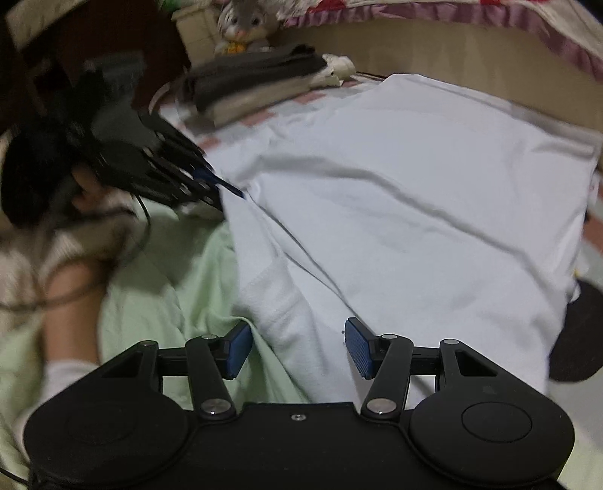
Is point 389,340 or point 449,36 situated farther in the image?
point 449,36

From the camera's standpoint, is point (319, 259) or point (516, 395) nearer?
point (516, 395)

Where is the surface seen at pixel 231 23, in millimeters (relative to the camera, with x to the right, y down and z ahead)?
(-209, -747, 664)

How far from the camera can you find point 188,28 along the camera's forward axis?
77.0 cm

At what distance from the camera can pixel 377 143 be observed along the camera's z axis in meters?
0.369

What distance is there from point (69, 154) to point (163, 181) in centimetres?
9.8

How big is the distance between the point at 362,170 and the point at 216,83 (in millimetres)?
400

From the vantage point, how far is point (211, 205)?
0.285m

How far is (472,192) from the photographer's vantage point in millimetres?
271

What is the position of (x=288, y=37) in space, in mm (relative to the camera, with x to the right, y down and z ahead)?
(-29, -751, 759)

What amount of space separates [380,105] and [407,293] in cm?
38.9

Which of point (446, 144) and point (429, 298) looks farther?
point (446, 144)

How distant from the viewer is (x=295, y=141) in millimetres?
418

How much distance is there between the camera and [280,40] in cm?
78.7

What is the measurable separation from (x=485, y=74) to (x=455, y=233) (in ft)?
1.349

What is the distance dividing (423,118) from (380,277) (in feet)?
1.055

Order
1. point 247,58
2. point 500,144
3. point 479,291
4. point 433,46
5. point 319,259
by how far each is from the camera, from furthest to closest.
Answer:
point 247,58
point 433,46
point 500,144
point 319,259
point 479,291

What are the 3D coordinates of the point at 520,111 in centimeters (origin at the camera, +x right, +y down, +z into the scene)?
(41.3, -26.9, 34.8)

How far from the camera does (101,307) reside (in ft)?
0.834

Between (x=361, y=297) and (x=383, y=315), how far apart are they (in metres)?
0.024

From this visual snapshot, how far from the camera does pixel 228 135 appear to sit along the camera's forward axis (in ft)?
1.693

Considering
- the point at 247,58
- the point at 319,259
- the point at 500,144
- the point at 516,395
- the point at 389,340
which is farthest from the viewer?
the point at 247,58

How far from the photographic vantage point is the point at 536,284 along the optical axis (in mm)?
187
